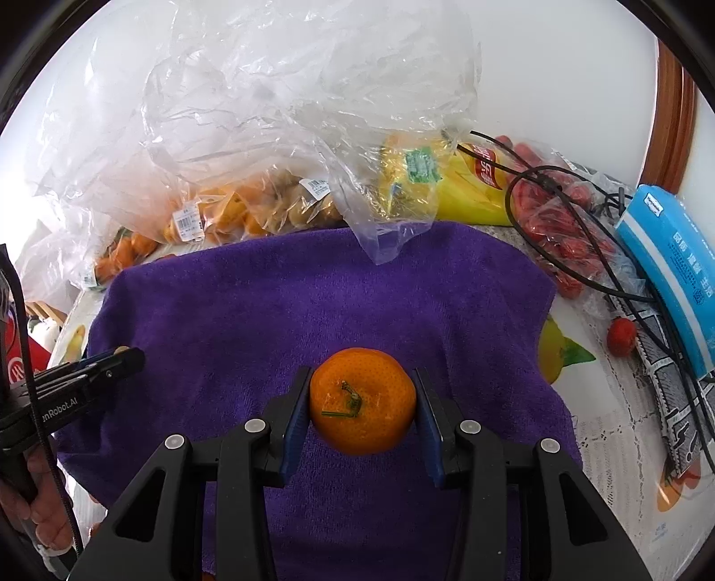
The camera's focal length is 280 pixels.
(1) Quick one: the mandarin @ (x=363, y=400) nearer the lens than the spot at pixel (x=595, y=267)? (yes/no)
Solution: Yes.
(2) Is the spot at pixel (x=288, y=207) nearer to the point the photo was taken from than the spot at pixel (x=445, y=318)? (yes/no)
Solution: No.
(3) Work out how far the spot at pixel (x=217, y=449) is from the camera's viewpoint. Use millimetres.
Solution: 65
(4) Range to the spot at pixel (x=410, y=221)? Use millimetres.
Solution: 173
